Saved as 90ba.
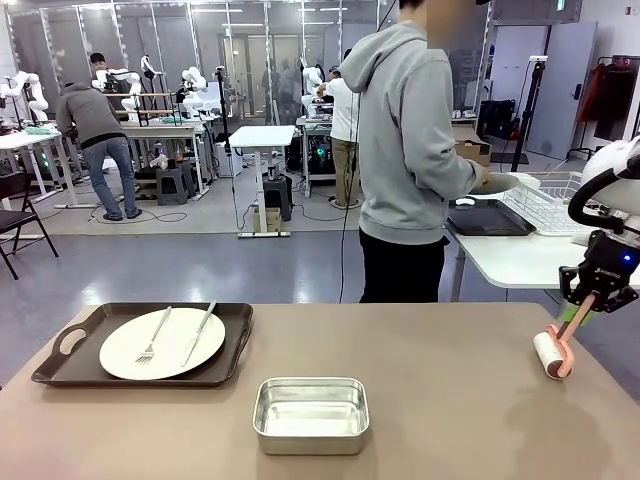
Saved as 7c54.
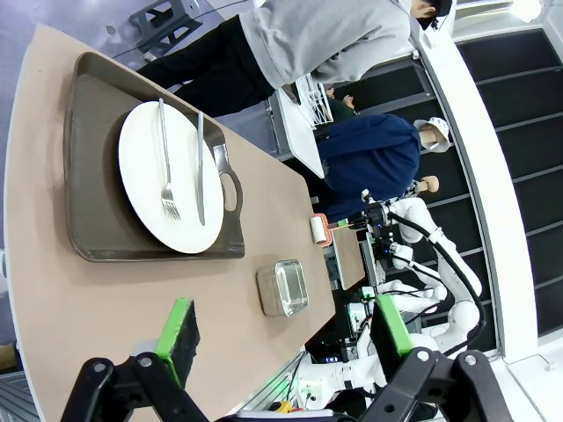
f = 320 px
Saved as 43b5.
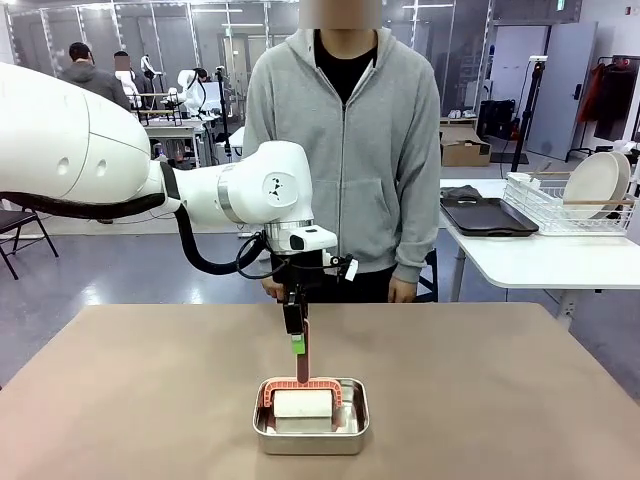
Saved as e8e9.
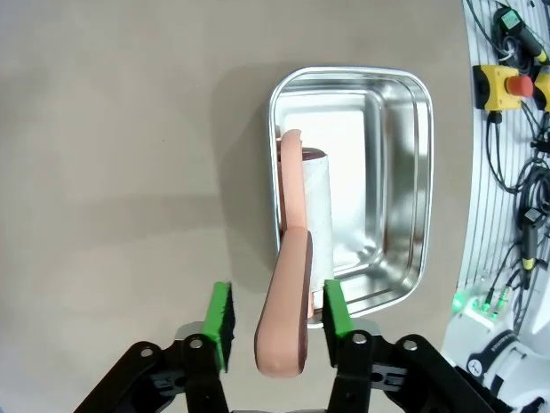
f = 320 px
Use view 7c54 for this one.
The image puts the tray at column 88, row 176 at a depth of 1.1 feet.
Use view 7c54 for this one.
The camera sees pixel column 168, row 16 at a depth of 5.2 feet.
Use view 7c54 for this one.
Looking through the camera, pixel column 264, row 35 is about 3.2 feet away.
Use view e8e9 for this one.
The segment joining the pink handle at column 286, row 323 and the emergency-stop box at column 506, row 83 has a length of 1.8 feet.
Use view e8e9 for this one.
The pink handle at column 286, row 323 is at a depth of 0.4 feet.
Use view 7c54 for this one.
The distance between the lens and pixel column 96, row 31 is 4.3 feet.
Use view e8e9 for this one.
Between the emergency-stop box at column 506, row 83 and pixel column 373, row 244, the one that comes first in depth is pixel column 373, row 244.
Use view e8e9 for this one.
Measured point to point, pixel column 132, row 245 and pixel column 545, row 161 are 2.7 feet apart.
